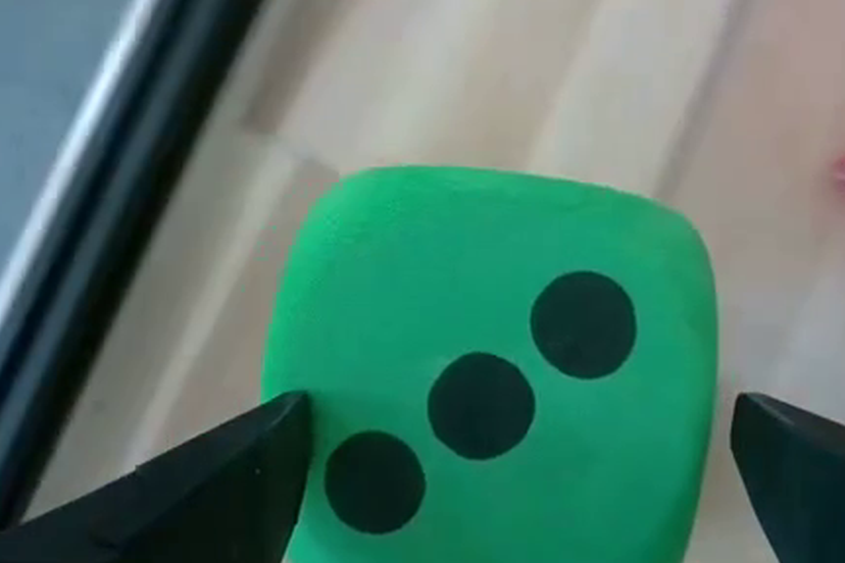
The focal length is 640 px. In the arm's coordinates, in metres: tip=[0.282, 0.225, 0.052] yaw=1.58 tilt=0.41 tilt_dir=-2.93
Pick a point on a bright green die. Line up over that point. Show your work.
Bright green die: pixel (495, 403)
Going straight down, the gripper lands at: (528, 416)
Offset right in the picture ≈ -0.005 m
Offset up in the picture ≈ 0.002 m
Picture right, in the arm's axes = (cos(yaw), sin(yaw)) = (cos(1.58), sin(1.58)) = (-0.009, 1.000)
Picture up, in the arm's axes = (-sin(yaw), cos(yaw)) = (-1.000, -0.009)
Move = offset right · picture right + offset up · picture up = -0.005 · (-0.009, 1.000) + 0.002 · (-1.000, -0.009) = (-0.002, -0.005) m
Target = tip + move = (0.282, 0.225) + (-0.002, -0.005) = (0.280, 0.220) m
Distance to move = √((-0.002)² + (-0.005)²) = 0.005 m
Lined up already (within 0.02 m)? 0.005 < 0.02, so yes
